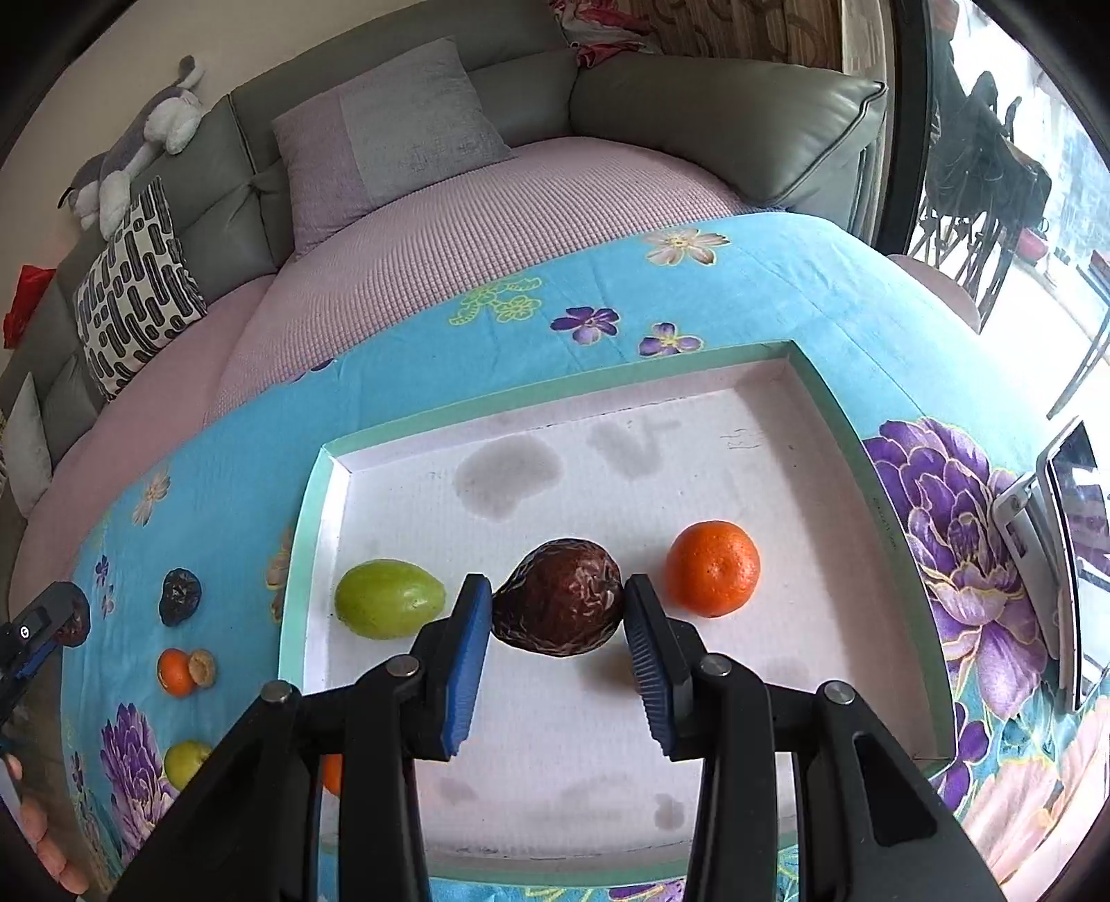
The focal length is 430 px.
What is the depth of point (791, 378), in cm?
21.4
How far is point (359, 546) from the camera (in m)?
0.230
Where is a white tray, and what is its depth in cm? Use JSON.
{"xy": [764, 452], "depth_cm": 20.7}
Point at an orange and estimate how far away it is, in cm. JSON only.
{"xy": [713, 569], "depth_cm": 15.1}
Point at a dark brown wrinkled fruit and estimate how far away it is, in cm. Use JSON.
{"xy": [562, 597], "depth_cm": 10.4}
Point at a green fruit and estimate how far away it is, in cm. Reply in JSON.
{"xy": [389, 599], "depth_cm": 17.3}
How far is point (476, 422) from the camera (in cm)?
24.1
